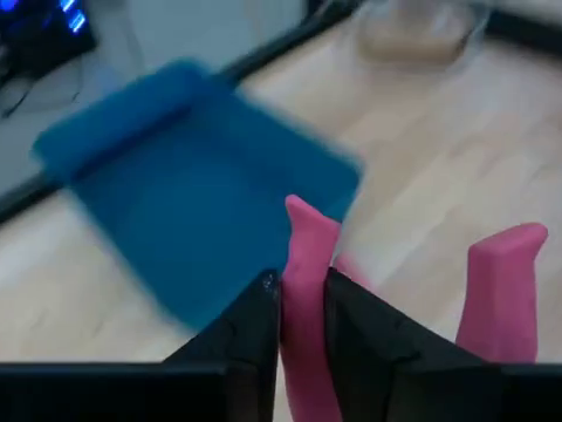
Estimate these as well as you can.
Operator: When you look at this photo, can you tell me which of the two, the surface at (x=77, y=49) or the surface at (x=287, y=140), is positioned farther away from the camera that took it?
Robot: The surface at (x=77, y=49).
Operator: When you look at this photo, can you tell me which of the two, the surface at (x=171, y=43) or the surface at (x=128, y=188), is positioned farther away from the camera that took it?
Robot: The surface at (x=171, y=43).
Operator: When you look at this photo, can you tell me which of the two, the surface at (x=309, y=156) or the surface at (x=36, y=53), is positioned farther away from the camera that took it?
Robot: The surface at (x=36, y=53).
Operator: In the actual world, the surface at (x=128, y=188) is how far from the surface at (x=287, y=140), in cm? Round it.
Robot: Approximately 17 cm.
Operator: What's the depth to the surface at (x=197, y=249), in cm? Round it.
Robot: Approximately 34 cm.
